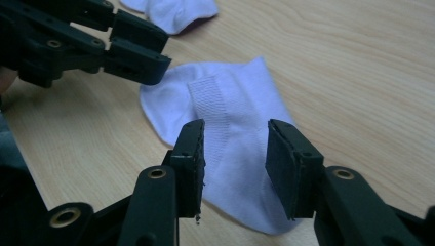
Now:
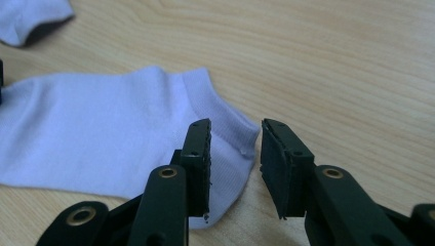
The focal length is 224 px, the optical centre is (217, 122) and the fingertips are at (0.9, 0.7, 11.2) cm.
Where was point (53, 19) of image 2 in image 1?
[205, 16]
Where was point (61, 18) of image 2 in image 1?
[209, 16]
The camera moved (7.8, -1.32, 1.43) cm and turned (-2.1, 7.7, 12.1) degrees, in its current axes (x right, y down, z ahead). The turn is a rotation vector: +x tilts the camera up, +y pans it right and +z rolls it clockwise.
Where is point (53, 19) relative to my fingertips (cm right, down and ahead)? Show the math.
Same point in image 1: (205, 16)
Lens distortion: small
With the camera's turn undone = (205, 16) rotated by (2.1, -7.7, -12.1) degrees = (150, 12)
Shift in x = 150 - 53 = 97 px
Pixels from centre = 150 - 217 = -67 px
Depth = (focal length * move right - pixels from centre * move ahead) / shift = (224 * 7.8 - (-67) * 1.43) / 97 = (1747.2 - (-95.81)) / 97 = 1843.01 / 97 = 19.0 cm
Right of the camera: about -14.0 cm
Down from the camera: about -8.9 cm
From the fingertips = (right, down, depth) - fingertips = (-14.0, -8.9, 19.0) - (0.9, 0.7, 11.2) = (-14.9, -9.6, 7.8) cm
Between the fingers? no
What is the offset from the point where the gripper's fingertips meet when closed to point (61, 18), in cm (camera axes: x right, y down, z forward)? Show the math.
Same point in image 1: (209, 16)
Lens distortion: small
With the camera's turn undone = (209, 16) rotated by (2.1, -7.7, -12.1) degrees = (154, 11)
Shift in x = 154 - 61 = 93 px
Pixels from centre = 154 - 217 = -63 px
Depth = (focal length * move right - pixels from centre * move ahead) / shift = (224 * 7.8 - (-63) * 1.43) / 93 = (1747.2 - (-90.09)) / 93 = 1837.29 / 93 = 19.8 cm
Right of the camera: about -14.0 cm
Down from the camera: about -9.3 cm
From the fingertips = (right, down, depth) - fingertips = (-14.0, -9.3, 19.8) - (0.9, 0.7, 11.2) = (-14.9, -10.0, 8.6) cm
Between the fingers? no
